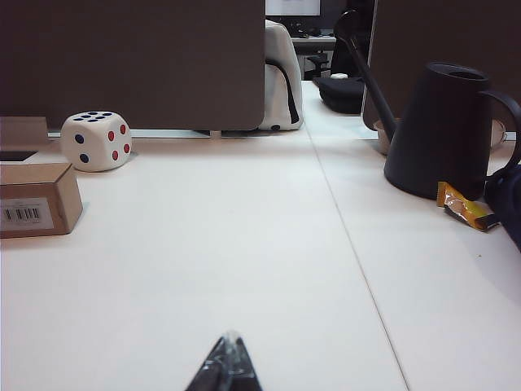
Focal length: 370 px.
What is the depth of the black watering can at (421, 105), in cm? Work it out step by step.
Real span ≈ 18.1 cm
Endpoints: (387, 177), (442, 63)
Apparent span = √((442 - 387)² + (177 - 63)²) = 127 px
Distance = focal length · real span / apparent span = 370 · 18.1 / 127 = 52.7 cm
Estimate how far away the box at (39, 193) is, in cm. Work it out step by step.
Real span ≈ 8.7 cm
Endpoints: (39, 163), (41, 234)
Apparent span = √((41 - 39)² + (234 - 163)²) = 71 px
Distance = focal length · real span / apparent span = 370 · 8.7 / 71 = 45.3 cm
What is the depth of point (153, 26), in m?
0.662
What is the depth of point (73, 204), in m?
0.457
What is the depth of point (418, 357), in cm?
29.1
